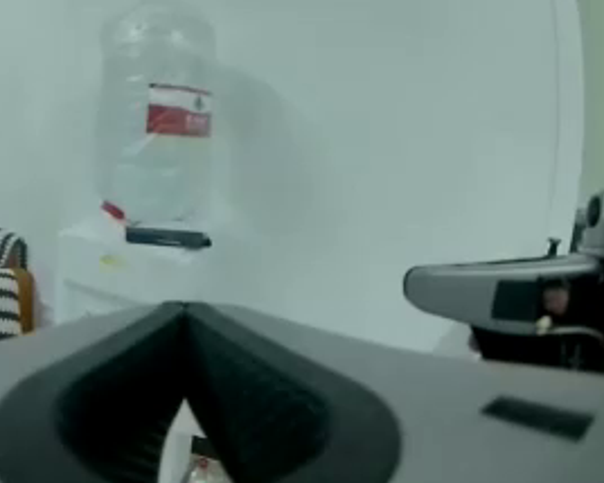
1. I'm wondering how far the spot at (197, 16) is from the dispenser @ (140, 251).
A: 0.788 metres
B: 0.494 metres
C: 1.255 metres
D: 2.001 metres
B
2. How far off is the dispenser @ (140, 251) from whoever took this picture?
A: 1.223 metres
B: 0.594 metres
B
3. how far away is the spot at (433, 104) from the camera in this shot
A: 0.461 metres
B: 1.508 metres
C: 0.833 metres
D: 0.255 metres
C
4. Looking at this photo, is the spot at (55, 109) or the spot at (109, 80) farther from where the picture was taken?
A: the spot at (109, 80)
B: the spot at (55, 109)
B
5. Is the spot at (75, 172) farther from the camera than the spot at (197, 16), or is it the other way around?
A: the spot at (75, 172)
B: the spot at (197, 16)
A
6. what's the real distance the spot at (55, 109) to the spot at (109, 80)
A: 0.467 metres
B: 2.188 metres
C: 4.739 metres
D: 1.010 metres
A
